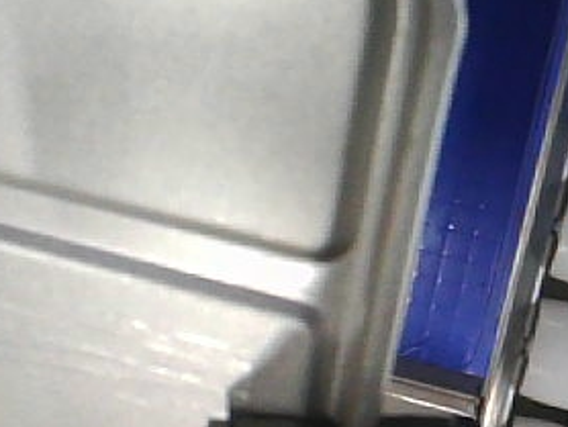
how far past the spot at x=142, y=260 is the spot at x=560, y=113, depth-wise
I need it in m. No need to be exact. Leave out the unit.
=> 0.18
Please determine how far apart the spot at x=560, y=113 and the tray at x=25, y=125 are. I need it in m. No need to be exact. Leave out the unit.
=> 0.22
How far is it from the spot at x=554, y=309 over to the spot at x=219, y=250? I need it in m. No need to be exact. Leave out the unit.
=> 0.19
What's the range from the camera to the spot at x=344, y=235? I need it in m. No need to be exact. Leave out the unit.
=> 0.12
Find the depth of the tray at x=25, y=125. I need it in m. No need to be exact. Leave out the unit.
=> 0.13
I'd like to know which is nearer the camera: the spot at x=137, y=389 or the spot at x=554, y=309.
=> spot at x=137, y=389
